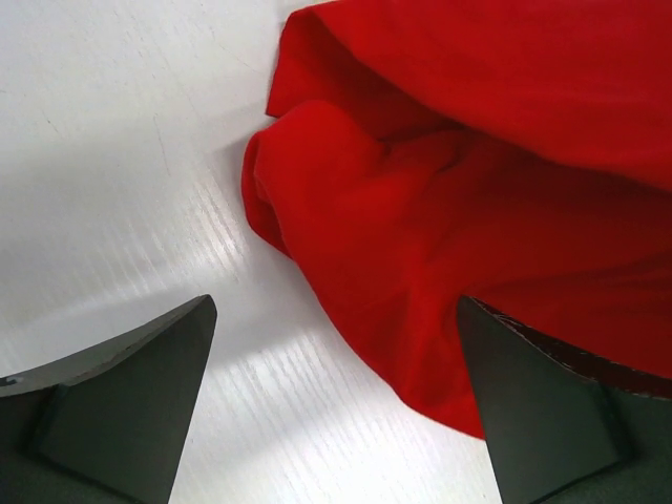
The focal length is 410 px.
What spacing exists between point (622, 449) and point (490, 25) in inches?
5.47

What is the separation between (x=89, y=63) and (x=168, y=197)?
0.057 meters

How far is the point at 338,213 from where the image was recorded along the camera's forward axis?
0.534 feet

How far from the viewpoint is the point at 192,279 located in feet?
0.570

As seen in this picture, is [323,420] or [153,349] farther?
[323,420]

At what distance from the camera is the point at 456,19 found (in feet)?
0.486

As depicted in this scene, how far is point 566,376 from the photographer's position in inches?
3.08

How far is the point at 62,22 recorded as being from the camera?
15.2 centimetres

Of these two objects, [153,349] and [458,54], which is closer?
[153,349]

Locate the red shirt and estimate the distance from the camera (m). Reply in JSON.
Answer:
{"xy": [473, 210], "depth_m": 0.184}

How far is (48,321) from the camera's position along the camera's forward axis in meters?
0.154

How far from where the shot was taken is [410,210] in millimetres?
180

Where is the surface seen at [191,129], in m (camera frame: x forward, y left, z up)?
(0.171, 0.061, 0.054)

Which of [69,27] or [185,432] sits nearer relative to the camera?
[185,432]

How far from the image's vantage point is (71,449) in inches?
2.81

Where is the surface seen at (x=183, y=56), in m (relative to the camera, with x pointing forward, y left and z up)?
(0.169, 0.064, 0.083)

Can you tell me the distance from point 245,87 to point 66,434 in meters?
0.151

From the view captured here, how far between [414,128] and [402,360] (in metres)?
0.104
